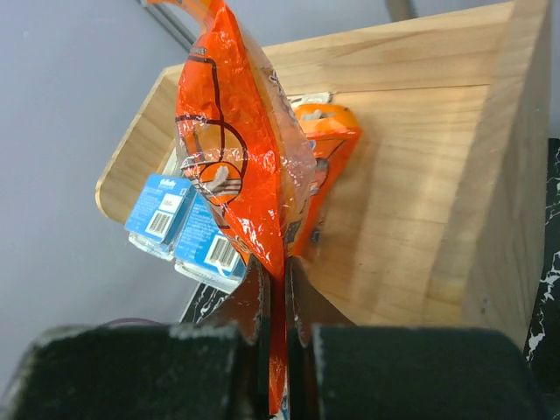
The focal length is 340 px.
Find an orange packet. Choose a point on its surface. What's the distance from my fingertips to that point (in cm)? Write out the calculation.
Where the fingertips would meet: pixel (279, 258), depth ≈ 14.9 cm
Orange packet: pixel (243, 144), depth ≈ 12.1 cm
Ahead = object depth - fingertip depth = 12.1 - 14.9 = -2.8 cm
Right of the fingertips ≈ -1.2 cm
Down from the fingertips ≈ -4.4 cm
Straight-line distance = sqrt(ahead^2 + right^2 + down^2) = sqrt((-2.8)^2 + (-1.2)^2 + (-4.4)^2) = 5.4 cm
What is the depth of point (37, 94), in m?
0.631
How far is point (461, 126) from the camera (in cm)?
22.7
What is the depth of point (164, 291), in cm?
92.2
